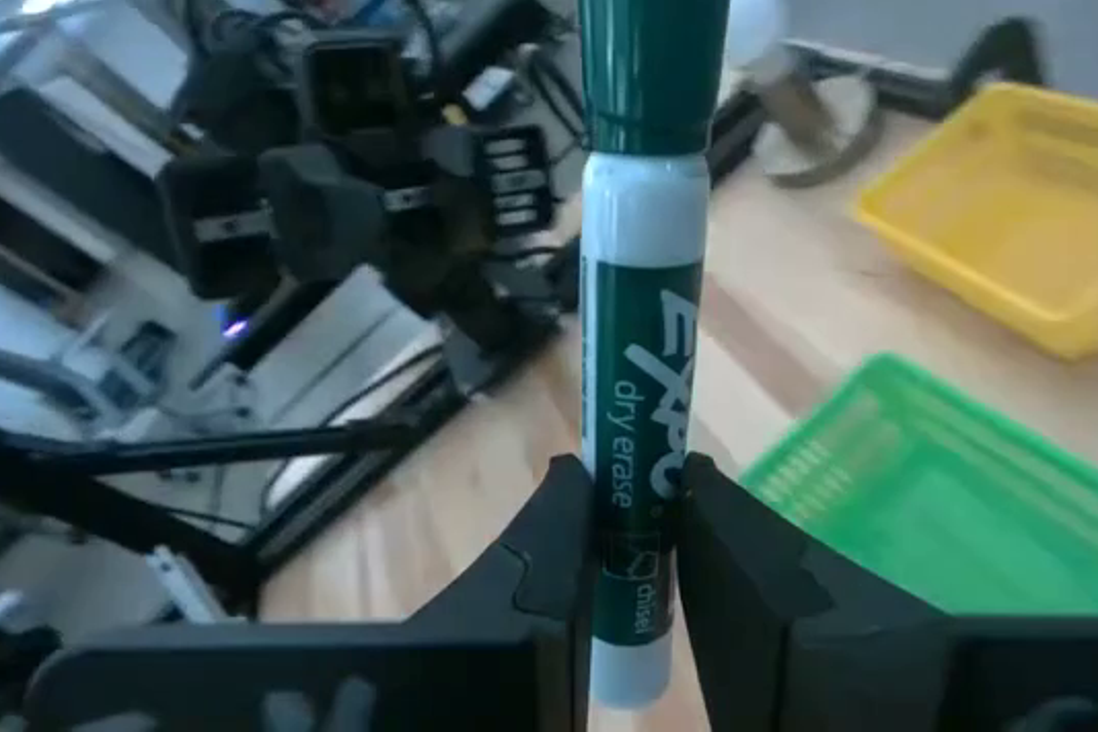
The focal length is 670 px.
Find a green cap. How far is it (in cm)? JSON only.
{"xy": [654, 31], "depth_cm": 7.0}
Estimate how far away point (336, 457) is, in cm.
69.0
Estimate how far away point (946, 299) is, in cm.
39.5
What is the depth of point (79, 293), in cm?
379.0
